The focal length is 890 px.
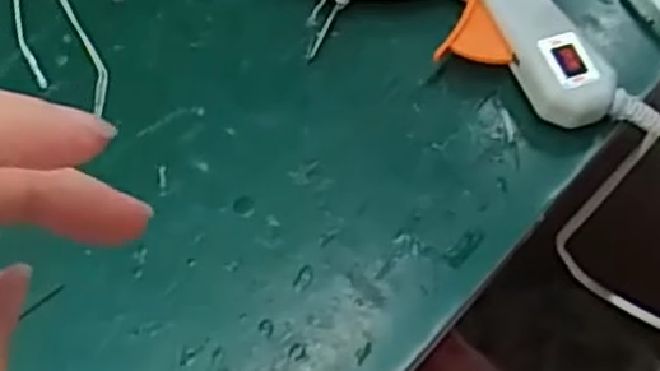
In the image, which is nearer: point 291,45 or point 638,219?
point 291,45

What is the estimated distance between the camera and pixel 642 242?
52.2 cm

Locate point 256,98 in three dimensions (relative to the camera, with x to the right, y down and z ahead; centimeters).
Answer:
(-3.2, -3.7, 38.1)

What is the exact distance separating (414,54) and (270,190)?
9.1cm

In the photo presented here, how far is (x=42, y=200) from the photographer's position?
16.5 cm

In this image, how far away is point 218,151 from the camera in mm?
368

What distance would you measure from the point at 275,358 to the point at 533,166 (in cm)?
13.1

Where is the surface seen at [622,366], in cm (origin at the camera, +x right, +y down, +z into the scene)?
(34.0, 21.1, 105.3)

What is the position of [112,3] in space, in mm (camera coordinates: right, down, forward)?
(-99, -83, 401)

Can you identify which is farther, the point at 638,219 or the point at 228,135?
the point at 638,219

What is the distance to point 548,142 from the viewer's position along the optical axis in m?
0.372

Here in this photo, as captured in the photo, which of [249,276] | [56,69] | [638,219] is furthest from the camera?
[638,219]

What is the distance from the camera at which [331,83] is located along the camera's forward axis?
38.5cm

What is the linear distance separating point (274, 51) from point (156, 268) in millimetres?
112

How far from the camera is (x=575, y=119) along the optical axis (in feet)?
1.195

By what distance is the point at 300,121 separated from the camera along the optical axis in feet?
1.233

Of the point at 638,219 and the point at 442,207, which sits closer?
the point at 442,207

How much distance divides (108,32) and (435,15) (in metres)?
0.145

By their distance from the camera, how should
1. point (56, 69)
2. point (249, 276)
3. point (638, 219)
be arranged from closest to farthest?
1. point (249, 276)
2. point (56, 69)
3. point (638, 219)

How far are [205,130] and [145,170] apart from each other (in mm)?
31

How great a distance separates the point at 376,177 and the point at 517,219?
2.30 inches

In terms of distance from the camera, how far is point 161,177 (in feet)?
1.181

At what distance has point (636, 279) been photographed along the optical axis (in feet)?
1.732
